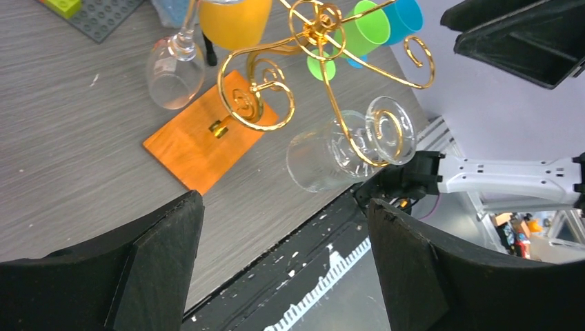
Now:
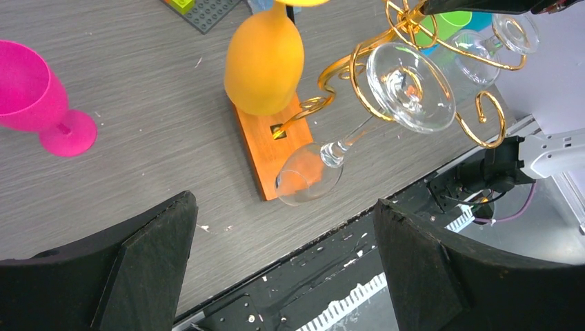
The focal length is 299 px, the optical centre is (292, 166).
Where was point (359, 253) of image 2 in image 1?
[291, 273]
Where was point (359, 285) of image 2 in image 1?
[292, 306]
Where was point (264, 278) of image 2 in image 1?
[193, 318]
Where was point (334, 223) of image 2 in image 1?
[265, 247]
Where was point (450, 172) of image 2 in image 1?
[374, 180]
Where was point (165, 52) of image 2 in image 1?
[46, 67]
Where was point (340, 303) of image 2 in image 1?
[274, 327]
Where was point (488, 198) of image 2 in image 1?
[407, 202]
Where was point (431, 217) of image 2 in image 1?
[357, 226]
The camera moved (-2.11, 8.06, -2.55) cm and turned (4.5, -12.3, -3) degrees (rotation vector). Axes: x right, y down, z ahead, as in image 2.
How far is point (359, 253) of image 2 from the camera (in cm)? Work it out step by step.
Match in image 1: (291, 273)
Lens distortion: small
Without the rotation = (291, 273) rotated by (-4.5, 12.3, 3) degrees = (351, 305)
Parallax in y = 305 - 253 = 52 px
Pixels from centre = 305 - 166 = 139 px
Depth = (focal length * move down - pixels from centre * move ahead) / parallax = (299 * 8.06 - 139 * (-2.55)) / 52 = (2409.94 - (-354.45)) / 52 = 2764.39 / 52 = 53.2 cm
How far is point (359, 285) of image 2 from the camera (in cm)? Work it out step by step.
Match in image 1: (292, 306)
Lens distortion: small
Without the rotation = (292, 306) rotated by (-4.5, 12.3, 3) degrees = (350, 341)
Parallax in y = 341 - 285 = 56 px
Pixels from centre = 341 - 166 = 175 px
Depth = (focal length * move down - pixels from centre * move ahead) / parallax = (299 * 8.06 - 175 * (-2.55)) / 56 = (2409.94 - (-446.25)) / 56 = 2856.19 / 56 = 51.0 cm
